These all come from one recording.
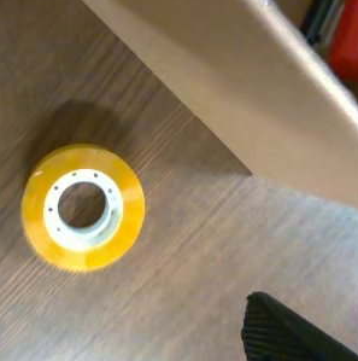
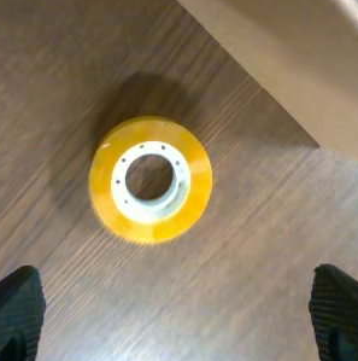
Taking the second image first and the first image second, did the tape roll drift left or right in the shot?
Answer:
left
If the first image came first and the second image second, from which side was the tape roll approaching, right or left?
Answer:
left
